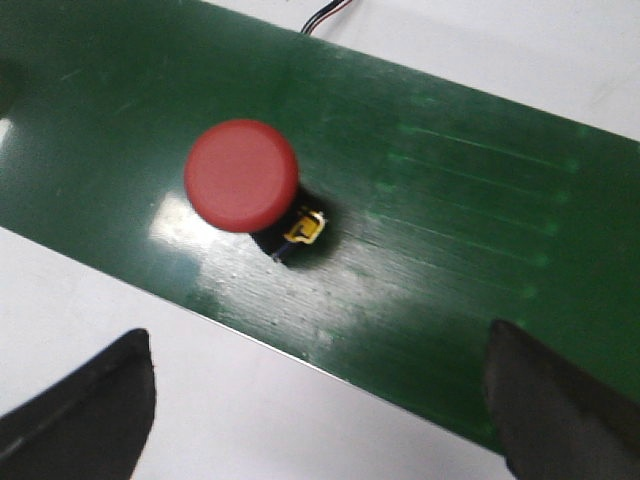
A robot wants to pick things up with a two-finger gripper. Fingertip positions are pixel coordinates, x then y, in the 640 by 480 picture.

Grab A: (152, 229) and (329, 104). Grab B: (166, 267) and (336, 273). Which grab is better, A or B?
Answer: A

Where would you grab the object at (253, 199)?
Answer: [[200, 248], [316, 139]]

